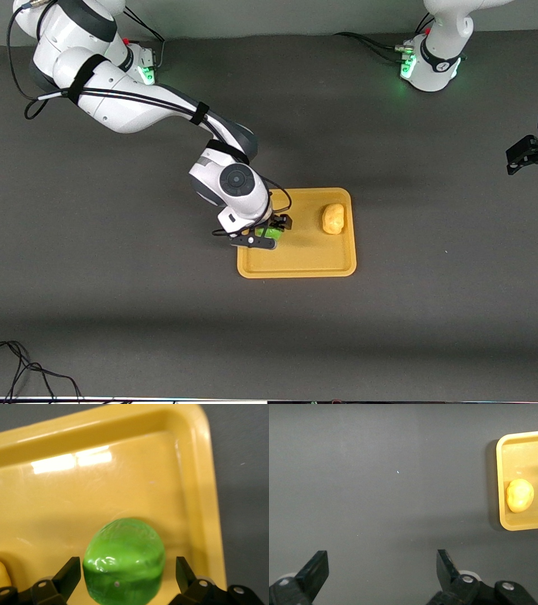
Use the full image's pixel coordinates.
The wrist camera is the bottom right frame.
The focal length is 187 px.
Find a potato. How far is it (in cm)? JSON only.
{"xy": [520, 496], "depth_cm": 47.2}
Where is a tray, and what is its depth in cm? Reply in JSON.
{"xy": [518, 446], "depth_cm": 51.6}
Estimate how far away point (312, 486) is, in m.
0.540
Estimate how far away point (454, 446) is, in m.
0.522
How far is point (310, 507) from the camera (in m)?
0.546
